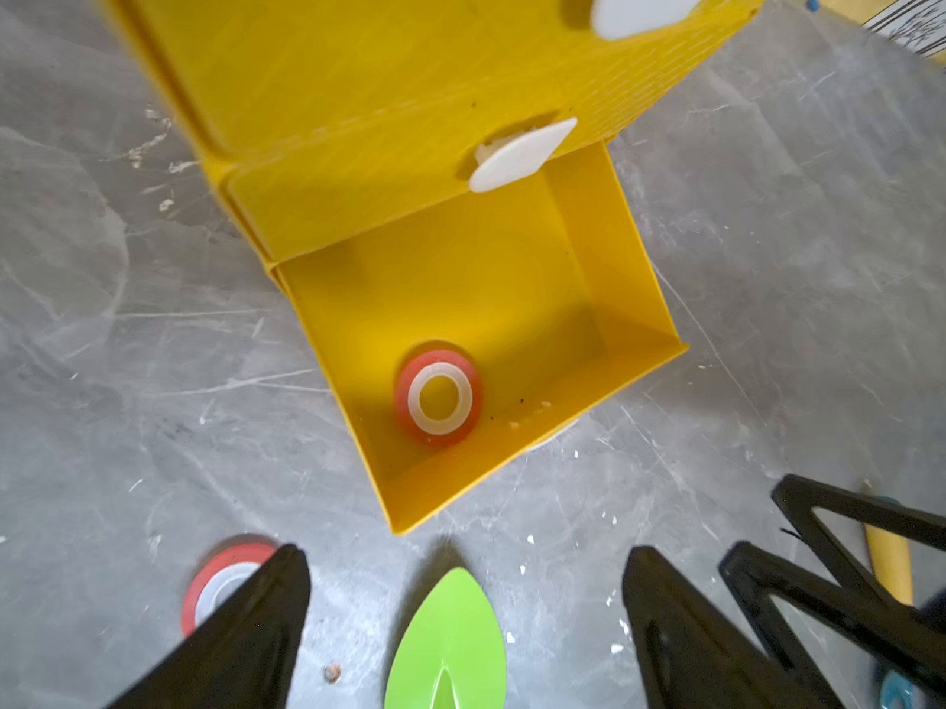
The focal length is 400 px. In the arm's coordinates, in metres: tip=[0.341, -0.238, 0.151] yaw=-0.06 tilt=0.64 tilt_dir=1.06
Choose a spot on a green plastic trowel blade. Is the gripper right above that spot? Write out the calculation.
Green plastic trowel blade: at (447, 670)
Where the gripper would land: (384, 460)
Gap right in the image ≈ 0.039 m
Gap up in the image ≈ -0.115 m
Image right, in the arm's axes = (cos(yaw), sin(yaw)) = (cos(-0.06), sin(-0.06)) = (0.998, -0.060)
Image up, in the arm's axes = (-sin(yaw), cos(yaw)) = (0.060, 0.998)
Move = gap right × image right + gap up × image up = 0.039 × (0.998, -0.060) + (-0.115) × (0.060, 0.998) = (0.032, -0.117) m
New position = tip + move = (0.341, -0.238) + (0.032, -0.117) = (0.373, -0.355) m
Length of the move = √(0.032² + (-0.117)²) = 0.121 m
Lined up (within 0.02 m)? 0.121 ≥ 0.02, so no
